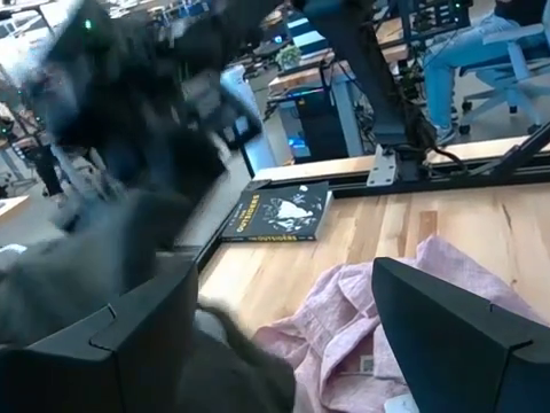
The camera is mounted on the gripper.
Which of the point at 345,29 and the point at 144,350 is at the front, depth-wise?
The point at 144,350, by the look of it.
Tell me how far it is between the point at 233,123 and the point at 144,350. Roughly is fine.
I'd say 20 cm.
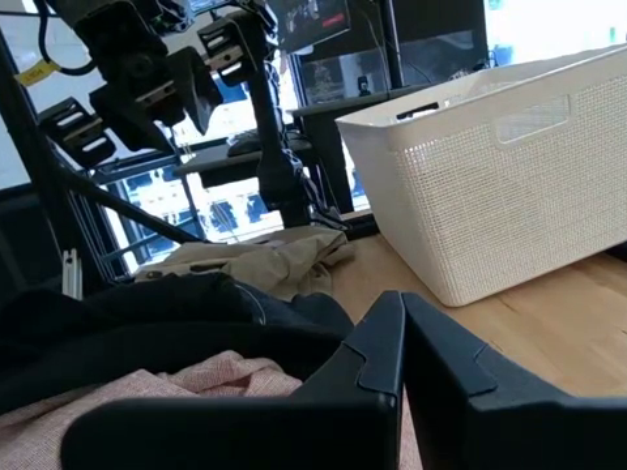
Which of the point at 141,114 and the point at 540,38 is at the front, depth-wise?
The point at 141,114, by the look of it.
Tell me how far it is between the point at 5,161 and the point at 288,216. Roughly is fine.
I'd say 264 cm.
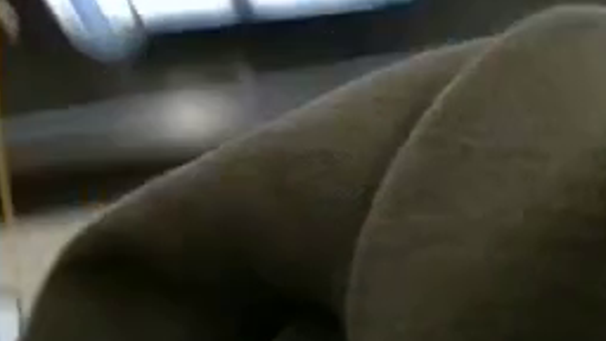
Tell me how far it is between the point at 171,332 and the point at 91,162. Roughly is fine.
I'd say 274 cm.
